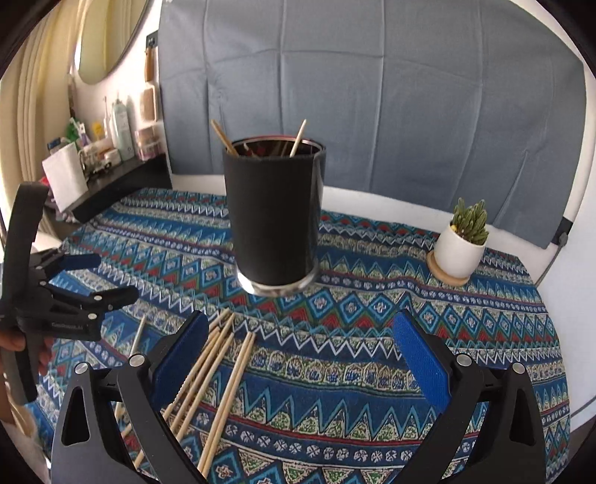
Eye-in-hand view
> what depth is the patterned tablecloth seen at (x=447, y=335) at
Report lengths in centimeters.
21.8 centimeters
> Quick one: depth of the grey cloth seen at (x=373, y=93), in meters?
0.349 meters
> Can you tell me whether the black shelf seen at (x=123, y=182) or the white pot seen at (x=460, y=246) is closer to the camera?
The white pot
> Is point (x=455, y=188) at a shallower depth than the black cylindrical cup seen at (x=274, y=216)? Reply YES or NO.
NO
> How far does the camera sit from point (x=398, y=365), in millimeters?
196 millimeters
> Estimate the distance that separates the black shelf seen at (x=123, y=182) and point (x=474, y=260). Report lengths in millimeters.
764 millimeters
